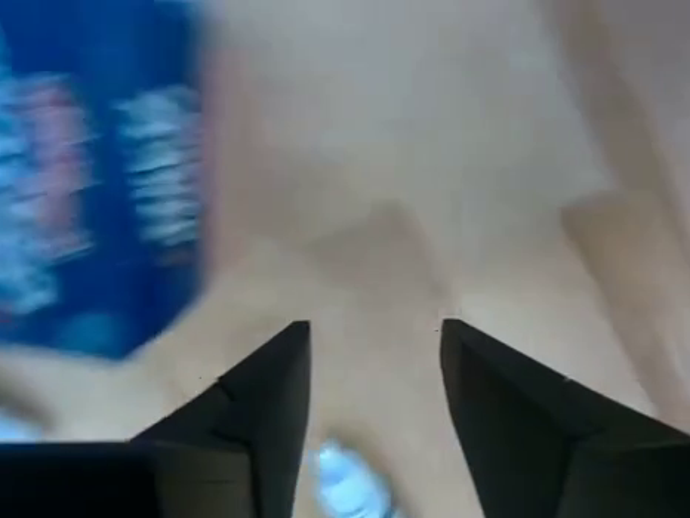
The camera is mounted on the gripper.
<question>What's the left-right and up-down distance between where the gripper is pointing and the tiny white-capped bottle at column 351, row 489?
1. left 0.7 centimetres; up 6.2 centimetres
2. left 0.7 centimetres; down 6.2 centimetres</question>
<answer>2.</answer>
<question>Robot self-check: advance 0.9 centimetres in gripper direction; still short of the tiny white-capped bottle at column 351, row 489?
1. No
2. Yes</question>
<answer>2.</answer>
